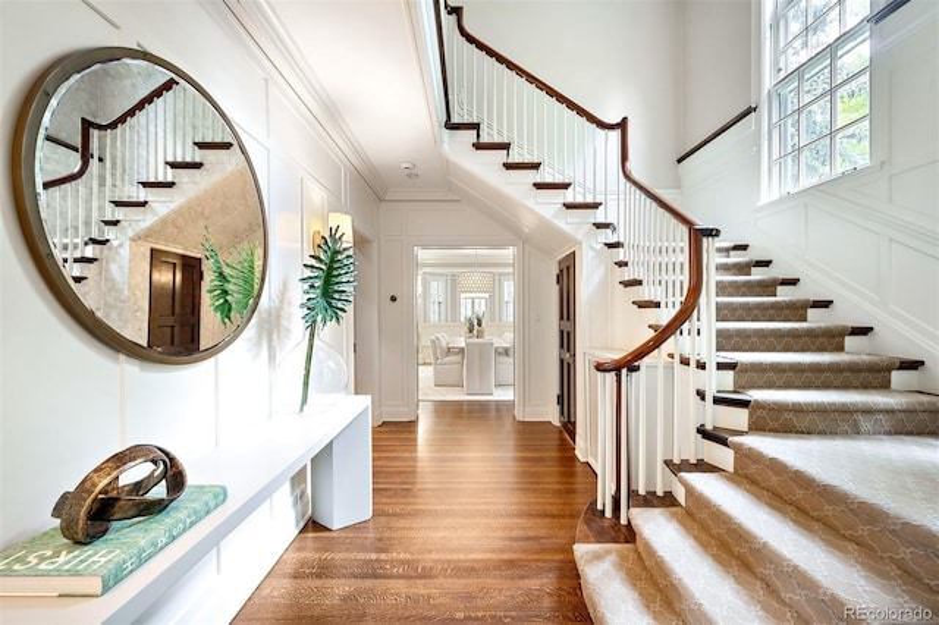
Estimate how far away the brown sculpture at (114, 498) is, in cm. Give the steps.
Endpoints: (58, 525), (182, 463)
Actual span ≈ 32.0 cm
Span in the image = √((182 − 58)² + (525 − 463)²) = 139 px
Focal length ≈ 400 px
Depth = focal length × actual span / span in the image = 400 × 32.0 / 139 = 92.1 cm
